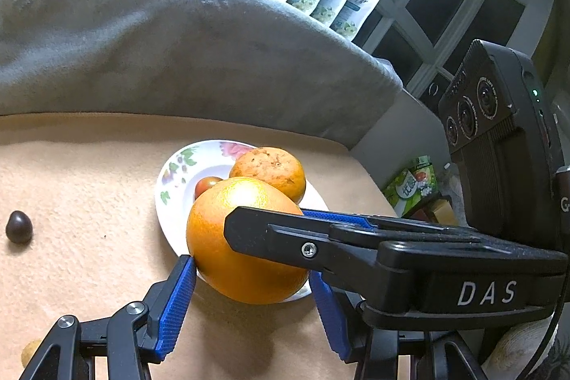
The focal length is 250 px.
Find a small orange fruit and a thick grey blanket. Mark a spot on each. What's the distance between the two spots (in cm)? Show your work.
Small orange fruit: at (274, 166), depth: about 22.5 cm
Thick grey blanket: at (141, 30), depth: about 17.6 cm
Gap in the image plane: about 17.5 cm
Depth gap = 22.5 - 17.6 = 4.9 cm
Total distance = sqrt(gap in the image plane^2 + depth gap^2) = sqrt(17.5^2 + 4.9^2) = 18.2 cm
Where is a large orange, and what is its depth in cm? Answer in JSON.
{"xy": [247, 279], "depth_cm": 11.3}
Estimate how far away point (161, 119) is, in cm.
26.8
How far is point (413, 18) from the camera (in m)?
1.022
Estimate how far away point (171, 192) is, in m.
0.202
